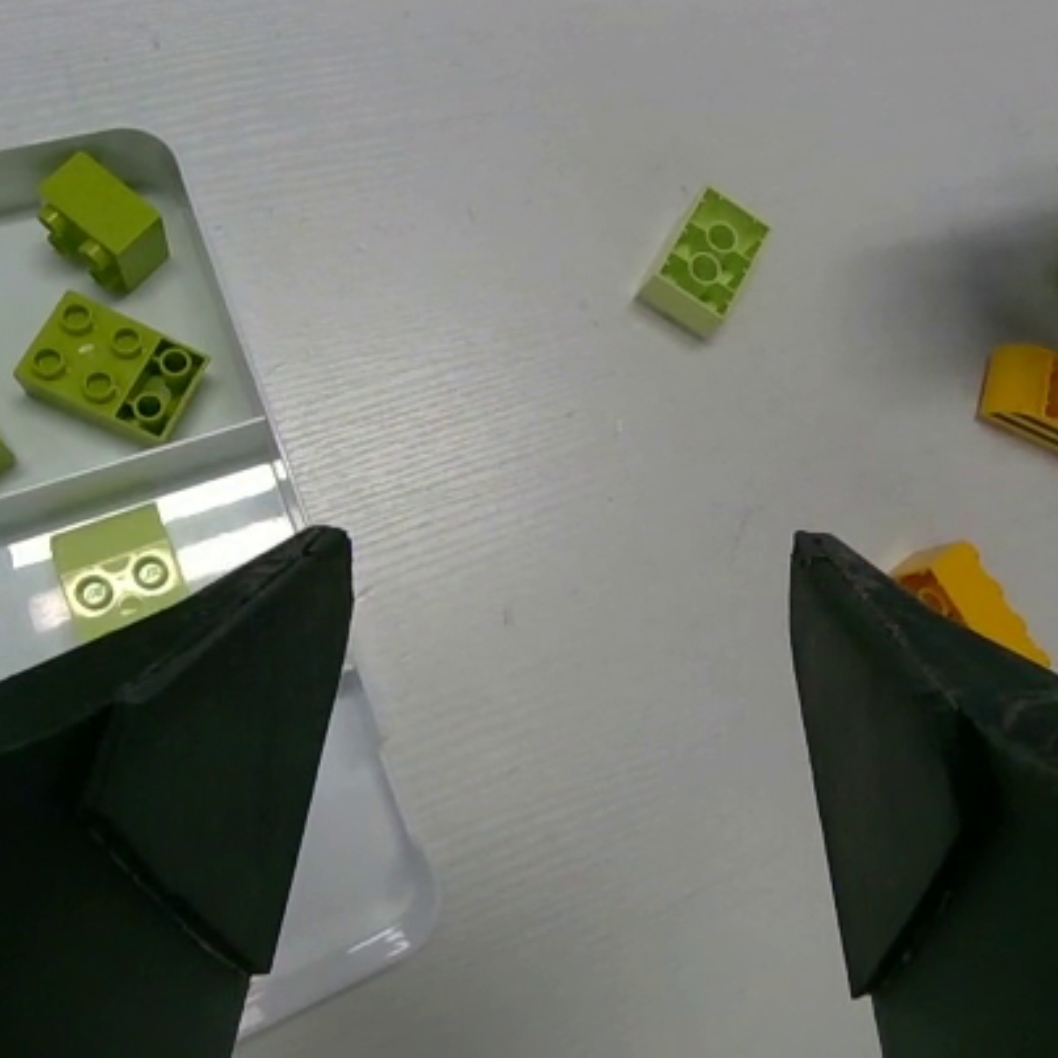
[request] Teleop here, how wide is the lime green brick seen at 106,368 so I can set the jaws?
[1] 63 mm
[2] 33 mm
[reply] [2]
